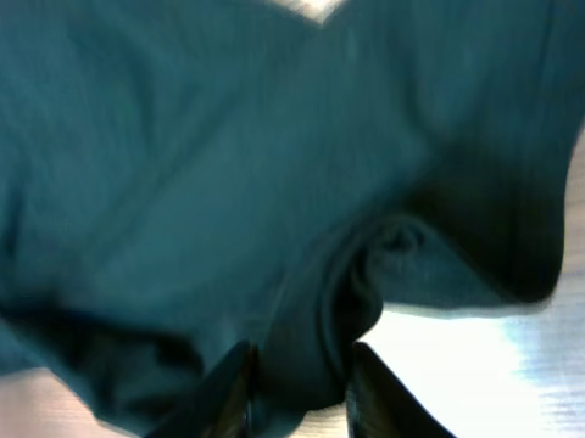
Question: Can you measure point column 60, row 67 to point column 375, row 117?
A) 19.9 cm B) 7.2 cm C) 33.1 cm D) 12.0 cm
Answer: A)

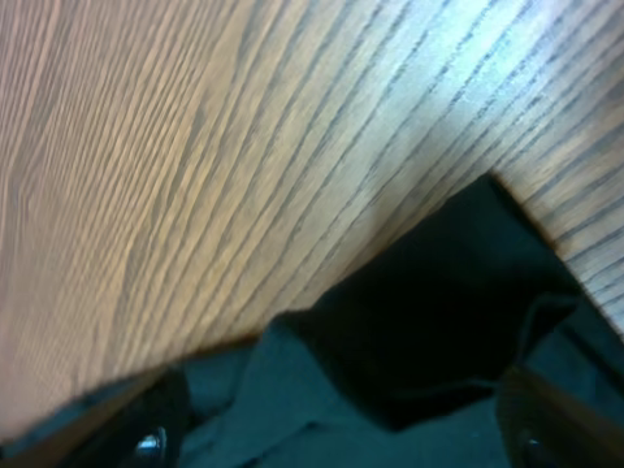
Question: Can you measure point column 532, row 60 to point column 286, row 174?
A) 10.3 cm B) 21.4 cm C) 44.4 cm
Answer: A)

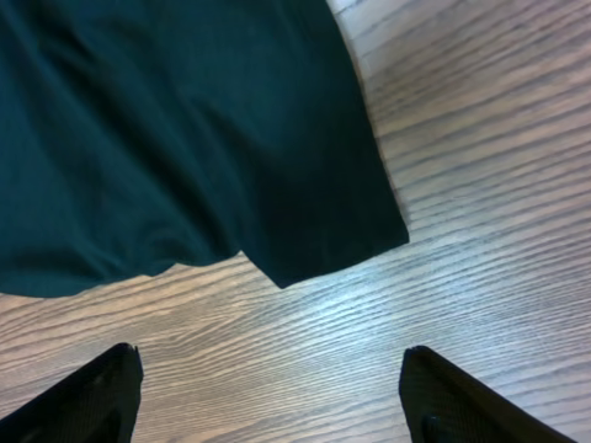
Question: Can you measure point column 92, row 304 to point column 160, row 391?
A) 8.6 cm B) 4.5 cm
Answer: A)

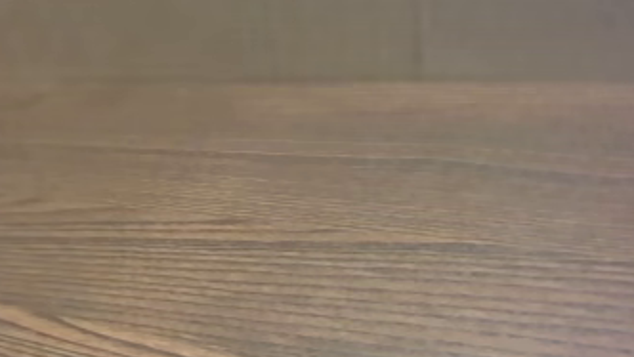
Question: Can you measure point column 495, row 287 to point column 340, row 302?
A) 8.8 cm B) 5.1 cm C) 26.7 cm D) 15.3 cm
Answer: A)

